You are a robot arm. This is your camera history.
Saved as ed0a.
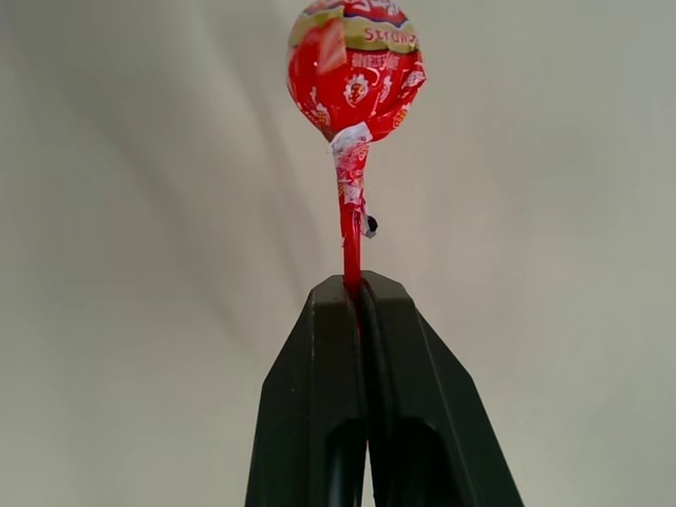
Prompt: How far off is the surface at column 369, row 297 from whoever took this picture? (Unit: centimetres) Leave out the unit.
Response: 8.0

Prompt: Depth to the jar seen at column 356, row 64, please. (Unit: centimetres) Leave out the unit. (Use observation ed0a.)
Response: 8.9

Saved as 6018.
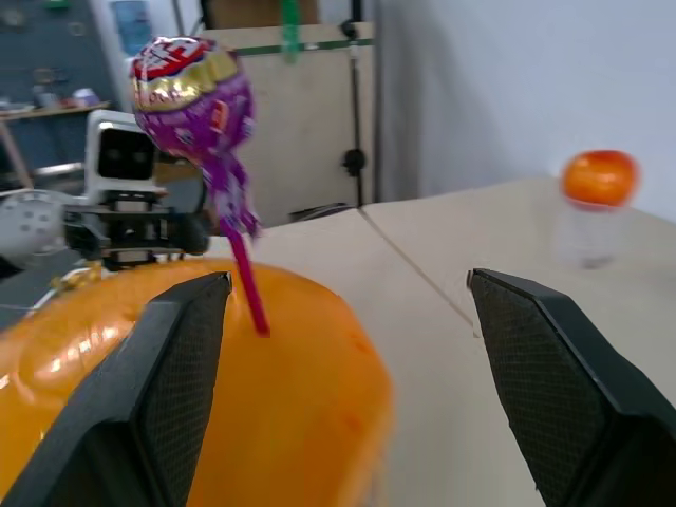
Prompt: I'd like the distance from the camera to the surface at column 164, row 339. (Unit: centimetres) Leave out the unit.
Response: 6.7

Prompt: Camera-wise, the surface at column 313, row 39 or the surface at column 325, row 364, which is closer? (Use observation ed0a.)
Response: surface at column 325, row 364

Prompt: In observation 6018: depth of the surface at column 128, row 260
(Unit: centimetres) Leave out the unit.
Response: 26.9

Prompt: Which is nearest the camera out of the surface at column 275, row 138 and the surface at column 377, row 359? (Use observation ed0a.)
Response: surface at column 377, row 359

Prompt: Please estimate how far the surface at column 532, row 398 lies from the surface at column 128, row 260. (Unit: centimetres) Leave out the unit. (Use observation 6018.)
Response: 25.9

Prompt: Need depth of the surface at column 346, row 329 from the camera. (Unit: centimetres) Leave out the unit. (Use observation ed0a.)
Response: 7.0

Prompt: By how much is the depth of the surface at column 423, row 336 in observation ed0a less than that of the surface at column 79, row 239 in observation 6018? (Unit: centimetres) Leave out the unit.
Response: 18.8

